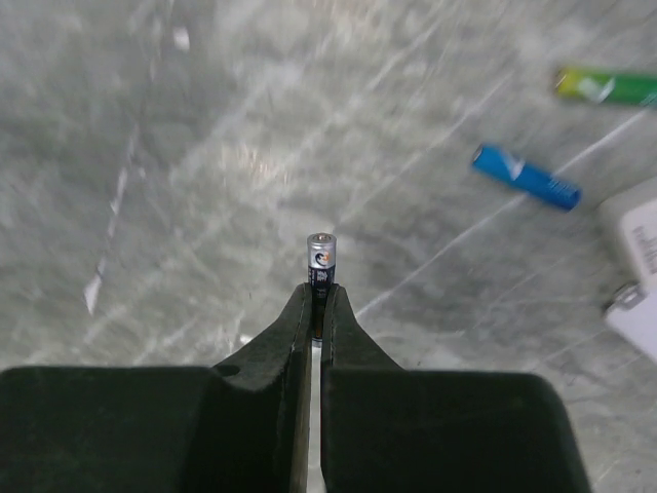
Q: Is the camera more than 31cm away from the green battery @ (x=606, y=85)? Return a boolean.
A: False
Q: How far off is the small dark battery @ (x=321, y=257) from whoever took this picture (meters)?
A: 0.137m
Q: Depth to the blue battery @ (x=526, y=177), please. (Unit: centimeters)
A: 15.4cm
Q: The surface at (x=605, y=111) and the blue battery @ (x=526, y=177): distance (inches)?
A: 1.5in
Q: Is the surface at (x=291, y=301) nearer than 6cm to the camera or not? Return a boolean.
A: False
